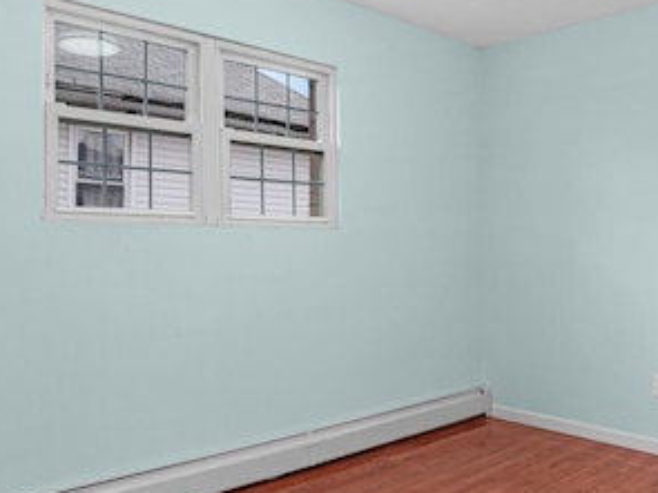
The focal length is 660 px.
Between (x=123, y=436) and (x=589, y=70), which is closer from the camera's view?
(x=123, y=436)

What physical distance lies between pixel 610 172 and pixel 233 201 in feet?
7.30

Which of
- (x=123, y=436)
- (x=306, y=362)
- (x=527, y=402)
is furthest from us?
(x=527, y=402)

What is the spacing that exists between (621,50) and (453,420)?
8.26 ft

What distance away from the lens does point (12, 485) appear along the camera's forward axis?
104 inches

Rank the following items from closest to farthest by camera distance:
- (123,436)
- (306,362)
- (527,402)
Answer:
(123,436)
(306,362)
(527,402)

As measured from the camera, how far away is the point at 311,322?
363cm

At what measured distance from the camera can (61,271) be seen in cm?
278

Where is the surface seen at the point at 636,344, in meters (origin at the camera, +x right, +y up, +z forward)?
(1.80, -0.57, 3.70)

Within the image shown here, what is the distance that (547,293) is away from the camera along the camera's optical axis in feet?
13.7

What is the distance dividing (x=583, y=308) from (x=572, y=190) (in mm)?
743

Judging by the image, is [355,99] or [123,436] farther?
[355,99]

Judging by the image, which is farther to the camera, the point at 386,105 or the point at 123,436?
the point at 386,105

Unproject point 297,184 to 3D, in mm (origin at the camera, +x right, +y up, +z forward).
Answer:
(-162, 348, 3744)

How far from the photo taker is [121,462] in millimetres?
2906

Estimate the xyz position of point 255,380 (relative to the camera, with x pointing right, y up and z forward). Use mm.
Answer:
(-359, -676, 3363)

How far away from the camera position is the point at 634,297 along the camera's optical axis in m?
3.72

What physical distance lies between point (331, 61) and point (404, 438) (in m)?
2.27

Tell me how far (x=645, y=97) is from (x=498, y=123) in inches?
40.7

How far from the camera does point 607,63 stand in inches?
153

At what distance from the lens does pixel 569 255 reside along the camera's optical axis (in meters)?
4.06

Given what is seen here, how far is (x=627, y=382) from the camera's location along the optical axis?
12.3ft

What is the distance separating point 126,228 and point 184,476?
113 centimetres
